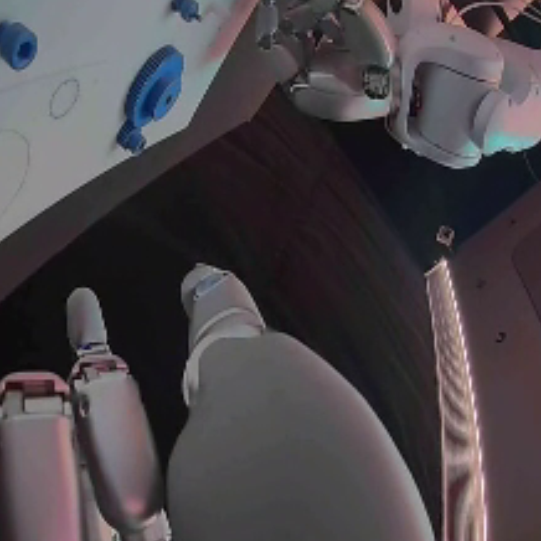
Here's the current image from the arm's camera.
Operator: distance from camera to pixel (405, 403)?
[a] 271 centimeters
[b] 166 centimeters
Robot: b
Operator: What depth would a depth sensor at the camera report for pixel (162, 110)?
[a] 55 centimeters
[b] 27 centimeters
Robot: b
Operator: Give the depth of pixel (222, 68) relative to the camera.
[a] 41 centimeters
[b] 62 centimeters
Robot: a
